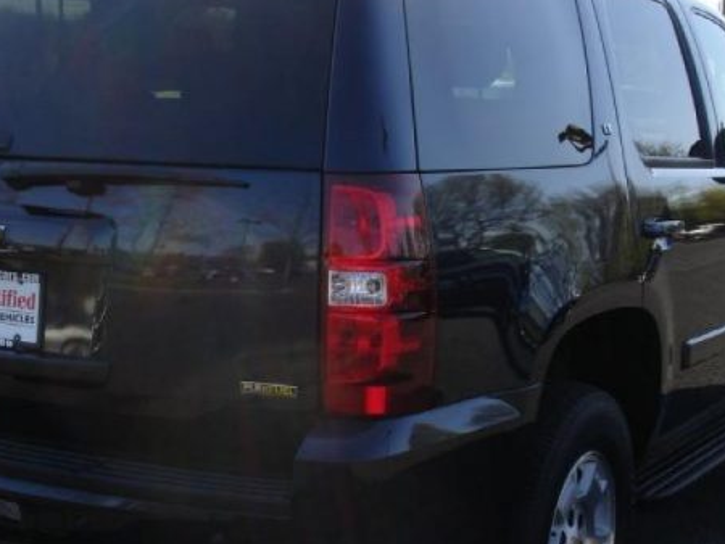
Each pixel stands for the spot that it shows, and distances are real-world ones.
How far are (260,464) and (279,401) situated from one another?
0.15 meters

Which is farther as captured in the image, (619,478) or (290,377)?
(619,478)

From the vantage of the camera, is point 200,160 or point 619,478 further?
point 619,478

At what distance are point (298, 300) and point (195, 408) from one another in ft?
1.11

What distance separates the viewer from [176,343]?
8.86 feet

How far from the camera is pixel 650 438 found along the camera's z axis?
12.9 ft

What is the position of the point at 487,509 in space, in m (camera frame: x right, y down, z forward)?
(0.29, 0.56, 2.96)

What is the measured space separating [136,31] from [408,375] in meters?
1.01

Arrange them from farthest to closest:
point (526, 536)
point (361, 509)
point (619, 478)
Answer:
point (619, 478), point (526, 536), point (361, 509)

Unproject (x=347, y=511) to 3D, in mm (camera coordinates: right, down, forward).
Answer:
(-31, 488, 2551)

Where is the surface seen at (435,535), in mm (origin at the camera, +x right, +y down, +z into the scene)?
(162, 582, 2770)

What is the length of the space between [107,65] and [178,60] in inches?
7.2

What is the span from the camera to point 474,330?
9.22 feet

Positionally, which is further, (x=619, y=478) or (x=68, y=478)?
(x=619, y=478)

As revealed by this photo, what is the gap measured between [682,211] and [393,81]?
152cm

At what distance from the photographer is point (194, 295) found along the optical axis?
2.68m

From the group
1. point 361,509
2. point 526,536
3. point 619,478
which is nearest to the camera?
point 361,509

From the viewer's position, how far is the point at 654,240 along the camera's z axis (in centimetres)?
369

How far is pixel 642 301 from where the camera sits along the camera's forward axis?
360 centimetres

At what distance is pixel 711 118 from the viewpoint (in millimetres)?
4500

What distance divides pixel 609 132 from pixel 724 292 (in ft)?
3.16

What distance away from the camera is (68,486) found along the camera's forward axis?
2711 millimetres

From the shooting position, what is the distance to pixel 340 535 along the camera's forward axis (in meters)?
2.57
